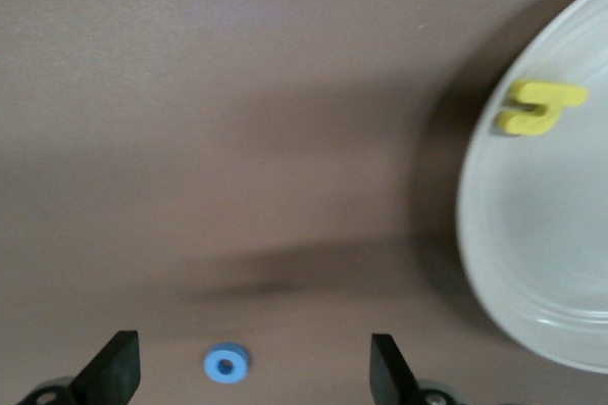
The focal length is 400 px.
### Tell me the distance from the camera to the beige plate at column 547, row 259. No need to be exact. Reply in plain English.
It's roughly 20 cm from the lens.

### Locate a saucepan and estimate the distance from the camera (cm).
I can't answer that: there isn't a saucepan in the photo.

